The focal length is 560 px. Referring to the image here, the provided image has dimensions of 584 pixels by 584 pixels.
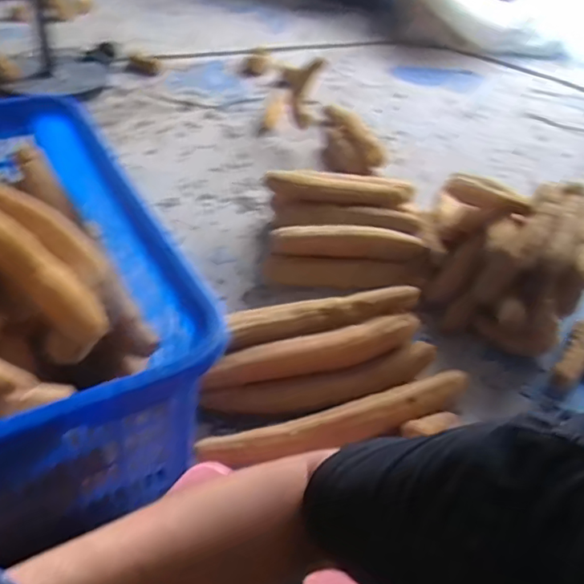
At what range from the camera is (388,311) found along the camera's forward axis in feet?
4.004

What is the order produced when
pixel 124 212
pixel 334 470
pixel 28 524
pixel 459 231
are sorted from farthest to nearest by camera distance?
pixel 459 231 > pixel 124 212 > pixel 28 524 > pixel 334 470

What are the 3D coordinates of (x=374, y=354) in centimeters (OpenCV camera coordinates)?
(16.6, 12.6, 113.7)

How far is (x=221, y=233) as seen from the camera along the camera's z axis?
158.6cm

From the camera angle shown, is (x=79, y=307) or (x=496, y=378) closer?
(x=79, y=307)

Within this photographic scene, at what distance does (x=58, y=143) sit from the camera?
1107 mm

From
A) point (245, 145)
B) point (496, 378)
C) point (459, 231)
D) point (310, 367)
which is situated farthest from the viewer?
point (245, 145)

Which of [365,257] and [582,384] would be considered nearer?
[582,384]

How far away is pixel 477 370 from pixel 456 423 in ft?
0.631

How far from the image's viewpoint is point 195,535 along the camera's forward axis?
333 millimetres

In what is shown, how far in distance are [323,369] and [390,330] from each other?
15.4 cm

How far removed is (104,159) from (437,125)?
1.692 meters

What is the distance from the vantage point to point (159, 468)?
2.786 ft

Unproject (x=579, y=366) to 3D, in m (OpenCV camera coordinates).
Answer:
(0.641, 0.165, 1.253)

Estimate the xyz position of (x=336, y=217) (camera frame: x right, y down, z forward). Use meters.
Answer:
(0.117, -0.196, 1.482)

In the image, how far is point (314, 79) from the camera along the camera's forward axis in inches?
108.71

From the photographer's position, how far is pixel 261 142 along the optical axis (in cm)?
212.2

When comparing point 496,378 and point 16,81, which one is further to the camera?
point 16,81

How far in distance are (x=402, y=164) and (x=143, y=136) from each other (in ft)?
3.120

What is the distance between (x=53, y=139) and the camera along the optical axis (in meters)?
1.123

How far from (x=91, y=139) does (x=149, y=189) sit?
0.865m

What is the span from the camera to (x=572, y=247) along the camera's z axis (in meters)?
1.282

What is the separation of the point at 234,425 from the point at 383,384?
316 millimetres
